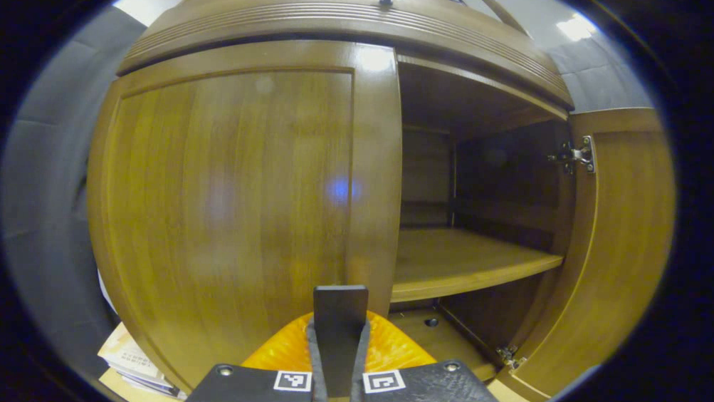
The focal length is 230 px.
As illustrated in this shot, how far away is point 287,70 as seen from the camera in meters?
0.137

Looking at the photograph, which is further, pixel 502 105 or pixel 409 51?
pixel 502 105

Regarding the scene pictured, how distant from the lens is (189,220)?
0.130m

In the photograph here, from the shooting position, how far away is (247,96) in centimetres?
13.3

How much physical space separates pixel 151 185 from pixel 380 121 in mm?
182

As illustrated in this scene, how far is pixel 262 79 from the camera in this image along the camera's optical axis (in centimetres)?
13.4

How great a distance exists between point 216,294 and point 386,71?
0.775 ft

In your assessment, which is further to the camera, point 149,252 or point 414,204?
point 414,204

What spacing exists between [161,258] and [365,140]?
0.188m

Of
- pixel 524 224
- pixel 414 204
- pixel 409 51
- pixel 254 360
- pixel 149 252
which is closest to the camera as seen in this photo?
pixel 254 360

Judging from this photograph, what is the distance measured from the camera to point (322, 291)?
117 mm

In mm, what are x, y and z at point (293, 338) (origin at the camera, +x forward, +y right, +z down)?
(99, -32, 85)

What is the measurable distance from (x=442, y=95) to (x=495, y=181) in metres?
0.257

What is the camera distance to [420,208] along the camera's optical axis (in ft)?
1.806

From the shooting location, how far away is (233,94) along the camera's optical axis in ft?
0.427

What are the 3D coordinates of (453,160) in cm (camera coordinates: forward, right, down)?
(55.5, 25.7, -12.2)

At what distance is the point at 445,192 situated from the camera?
22.21 inches

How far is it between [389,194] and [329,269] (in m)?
0.072

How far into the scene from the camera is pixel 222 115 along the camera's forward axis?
0.130m

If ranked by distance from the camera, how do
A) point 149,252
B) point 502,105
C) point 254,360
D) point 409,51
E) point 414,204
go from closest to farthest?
point 254,360, point 149,252, point 409,51, point 502,105, point 414,204

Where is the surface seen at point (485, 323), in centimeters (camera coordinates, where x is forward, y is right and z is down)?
(35.3, 27.5, 28.4)

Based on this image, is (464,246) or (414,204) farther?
(414,204)

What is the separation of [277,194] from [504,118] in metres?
0.348
